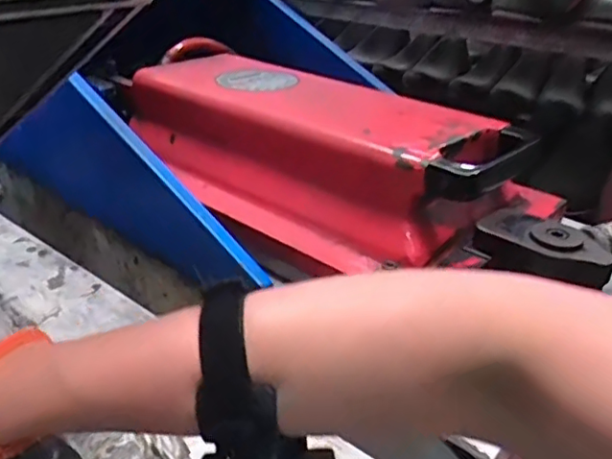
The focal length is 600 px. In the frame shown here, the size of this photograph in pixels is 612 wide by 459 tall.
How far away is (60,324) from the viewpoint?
0.507 m

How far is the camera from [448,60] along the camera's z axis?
1.197 meters

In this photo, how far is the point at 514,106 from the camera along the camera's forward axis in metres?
1.070

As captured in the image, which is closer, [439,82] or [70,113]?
[70,113]

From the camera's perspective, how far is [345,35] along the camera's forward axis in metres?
1.494

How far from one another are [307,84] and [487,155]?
23.6 cm

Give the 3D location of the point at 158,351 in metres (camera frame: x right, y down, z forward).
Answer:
(-0.065, 0.054, 0.265)

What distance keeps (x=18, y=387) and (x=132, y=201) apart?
35.9cm

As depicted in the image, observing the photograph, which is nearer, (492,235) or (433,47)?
(492,235)

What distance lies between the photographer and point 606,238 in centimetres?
51.8

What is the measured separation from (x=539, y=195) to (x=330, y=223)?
0.829 feet

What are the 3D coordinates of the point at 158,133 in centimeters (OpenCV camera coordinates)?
(-17.5, -11.3, 71.7)

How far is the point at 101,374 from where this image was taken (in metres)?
0.263

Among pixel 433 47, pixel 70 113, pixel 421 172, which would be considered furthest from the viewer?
pixel 433 47

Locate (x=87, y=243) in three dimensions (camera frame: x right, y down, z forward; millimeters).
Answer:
(-252, 16, 697)

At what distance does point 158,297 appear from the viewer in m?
0.627

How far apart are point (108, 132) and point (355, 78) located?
38.4cm

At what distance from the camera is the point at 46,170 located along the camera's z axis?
72.1 centimetres

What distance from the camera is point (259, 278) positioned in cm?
50.8

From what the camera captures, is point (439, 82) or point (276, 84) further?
point (439, 82)

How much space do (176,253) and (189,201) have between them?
0.201 ft

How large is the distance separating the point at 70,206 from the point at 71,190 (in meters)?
0.027

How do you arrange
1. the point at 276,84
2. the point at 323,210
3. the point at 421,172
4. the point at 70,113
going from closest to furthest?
the point at 421,172 < the point at 323,210 < the point at 70,113 < the point at 276,84
